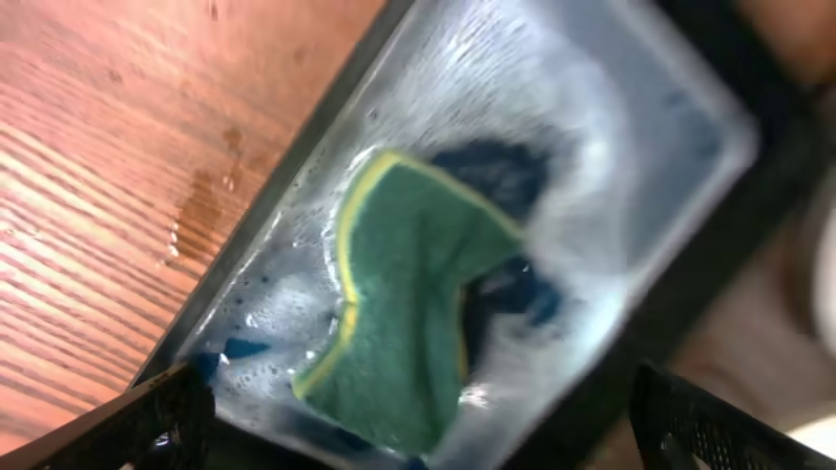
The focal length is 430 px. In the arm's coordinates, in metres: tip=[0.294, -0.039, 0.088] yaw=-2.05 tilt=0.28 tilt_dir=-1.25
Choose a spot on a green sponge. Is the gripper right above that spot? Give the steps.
Green sponge: at (425, 235)
Going straight down, the gripper lands at: (380, 278)
Error right in the image ≈ 0.017 m
Error up in the image ≈ 0.018 m
Image right, in the arm's axes = (cos(yaw), sin(yaw)) = (cos(-2.05), sin(-2.05)) = (-0.461, -0.887)
Image up, in the arm's axes = (-sin(yaw), cos(yaw)) = (0.887, -0.461)
Move = error right · image right + error up · image up = 0.017 · (-0.461, -0.887) + 0.018 · (0.887, -0.461) = (0.008, -0.023) m
Target = tip + move = (0.294, -0.039) + (0.008, -0.023) = (0.302, -0.062) m
Distance to move = √(0.008² + (-0.023)²) = 0.024 m
Lined up (within 0.02 m)? 0.024 ≥ 0.02, so no
